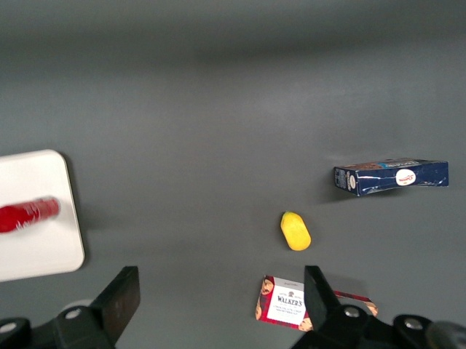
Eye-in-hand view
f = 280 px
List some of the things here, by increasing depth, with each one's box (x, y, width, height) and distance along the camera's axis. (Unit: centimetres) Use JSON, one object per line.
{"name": "dark blue box", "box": [334, 158, 115, 38], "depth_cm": 47.1}
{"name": "red bottle", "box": [0, 197, 60, 36], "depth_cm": 51.0}
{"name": "yellow toy lemon", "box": [280, 212, 32, 39], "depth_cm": 56.1}
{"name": "red cookie box", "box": [256, 276, 122, 56], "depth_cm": 57.9}
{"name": "white tray", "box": [0, 150, 84, 131], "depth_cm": 62.1}

